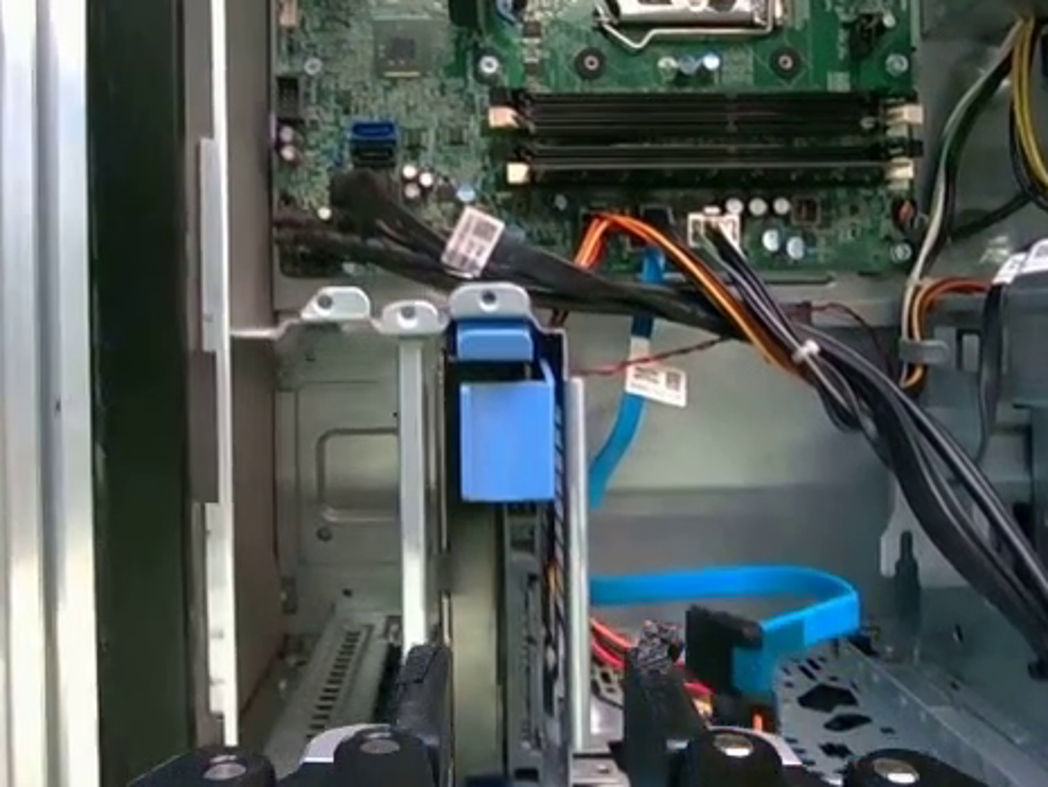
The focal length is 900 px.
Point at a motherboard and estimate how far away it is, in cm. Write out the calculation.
Pixel: (569, 1)
Edge pixels: (276, 30), (913, 30)
Size in the image = 913 - 276 = 637 px
Physical size ≈ 24.5 cm
Distance = focal length * physical size / size in the image = 900 * 24.5 / 637 = 34.6 cm
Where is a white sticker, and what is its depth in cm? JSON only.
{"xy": [474, 237], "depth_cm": 26.7}
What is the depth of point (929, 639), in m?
0.340
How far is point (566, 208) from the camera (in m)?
0.337
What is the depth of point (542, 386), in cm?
20.0
